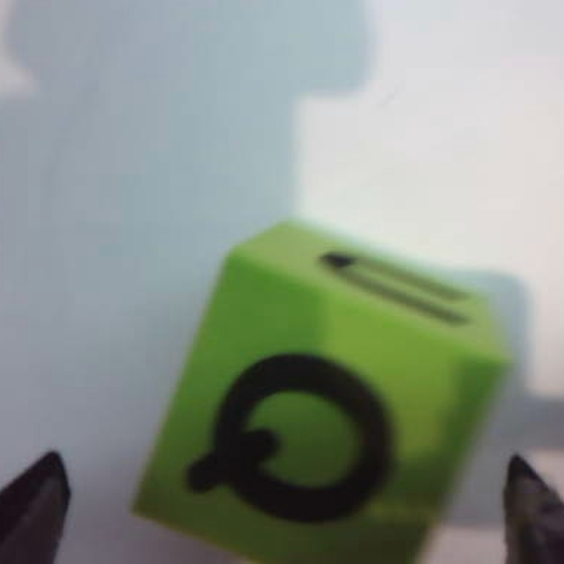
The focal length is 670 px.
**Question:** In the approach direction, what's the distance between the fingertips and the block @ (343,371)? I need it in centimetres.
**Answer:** 2.1cm

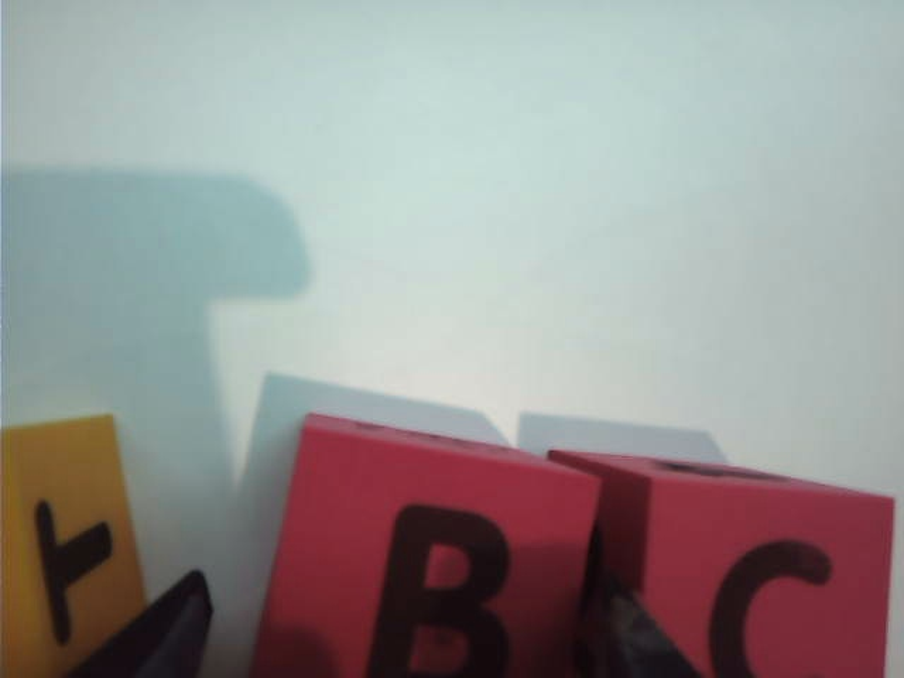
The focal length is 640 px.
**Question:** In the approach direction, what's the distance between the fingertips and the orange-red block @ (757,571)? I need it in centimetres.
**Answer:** 1.5cm

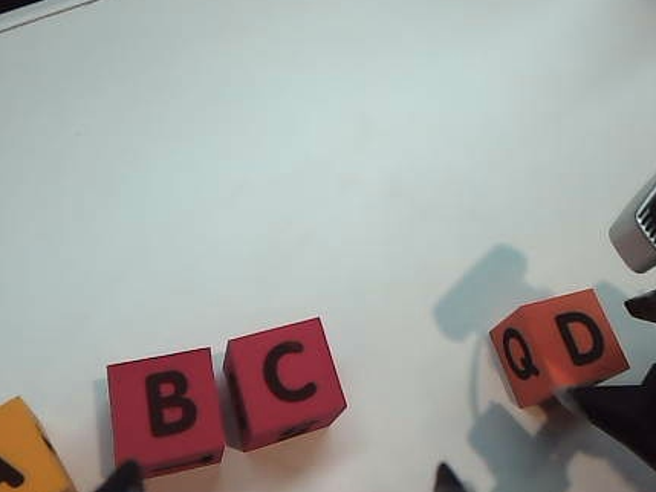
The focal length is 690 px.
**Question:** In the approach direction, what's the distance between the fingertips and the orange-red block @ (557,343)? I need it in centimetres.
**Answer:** 24.9cm

